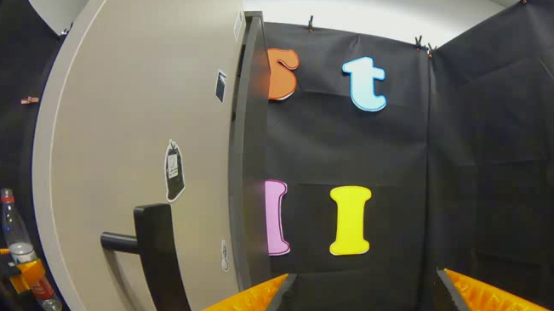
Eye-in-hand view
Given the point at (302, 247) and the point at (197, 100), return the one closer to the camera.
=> the point at (197, 100)
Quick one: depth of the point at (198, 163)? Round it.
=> ~0.28 m
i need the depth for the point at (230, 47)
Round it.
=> ~0.36 m
